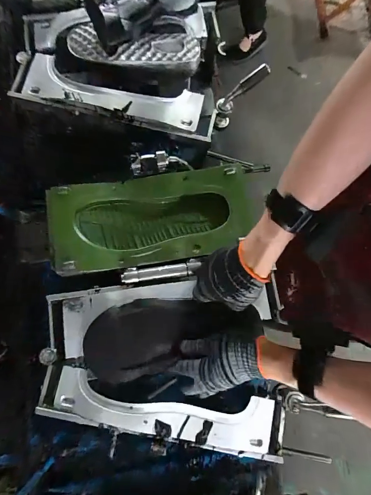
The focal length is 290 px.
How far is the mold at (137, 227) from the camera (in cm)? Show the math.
Edges: (48, 232), (250, 207)
Physical size: about 38.3 cm
Apparent size = sqrt((250 - 48)^2 + (232 - 207)^2) = 204 px
Distance from the camera = focal length * physical size / apparent size = 290 * 38.3 / 204 = 54.4 cm
